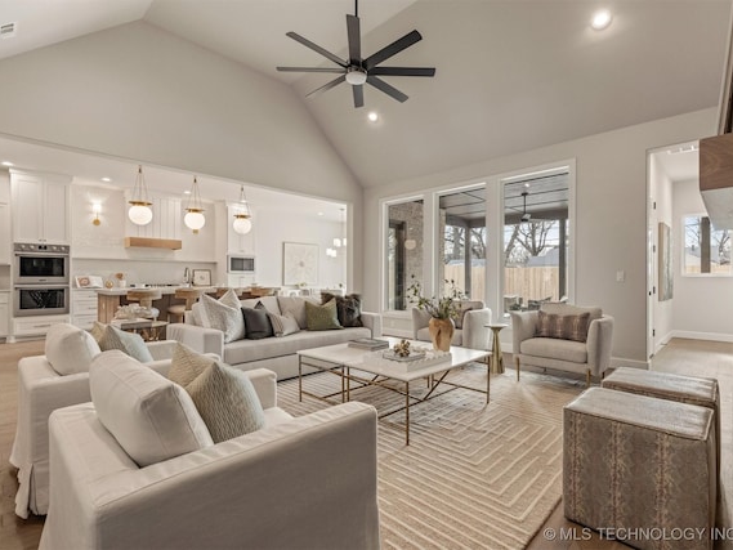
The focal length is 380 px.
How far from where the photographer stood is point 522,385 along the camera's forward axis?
3808 millimetres

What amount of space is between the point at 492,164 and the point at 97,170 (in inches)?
253

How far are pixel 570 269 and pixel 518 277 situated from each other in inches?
29.7

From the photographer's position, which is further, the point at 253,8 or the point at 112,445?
the point at 253,8

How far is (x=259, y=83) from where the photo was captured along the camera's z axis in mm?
5639

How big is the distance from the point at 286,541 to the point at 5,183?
8008mm

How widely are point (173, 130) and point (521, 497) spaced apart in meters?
5.32

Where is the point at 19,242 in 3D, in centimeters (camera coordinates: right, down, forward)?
(-569, -53, 619)

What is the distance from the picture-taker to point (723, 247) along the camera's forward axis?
21.3 feet

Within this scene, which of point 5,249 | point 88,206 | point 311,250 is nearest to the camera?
point 5,249

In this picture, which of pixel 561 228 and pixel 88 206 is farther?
pixel 88 206

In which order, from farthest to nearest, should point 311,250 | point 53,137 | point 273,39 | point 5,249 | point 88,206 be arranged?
point 311,250, point 88,206, point 5,249, point 273,39, point 53,137

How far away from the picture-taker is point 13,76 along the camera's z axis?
374 centimetres

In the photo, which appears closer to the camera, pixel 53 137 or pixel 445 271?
pixel 53 137

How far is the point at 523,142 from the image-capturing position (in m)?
5.20

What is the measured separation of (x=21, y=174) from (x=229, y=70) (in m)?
4.10

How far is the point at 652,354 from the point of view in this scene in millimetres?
5127

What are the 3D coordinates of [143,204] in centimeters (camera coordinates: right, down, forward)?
(-318, -101, 537)

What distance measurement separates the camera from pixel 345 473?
1.25 meters

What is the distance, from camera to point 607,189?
4.63 m

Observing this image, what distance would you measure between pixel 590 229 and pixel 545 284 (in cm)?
95

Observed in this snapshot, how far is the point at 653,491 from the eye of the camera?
151cm

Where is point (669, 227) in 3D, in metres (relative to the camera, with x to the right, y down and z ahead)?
(5.17, -0.81, 6.43)
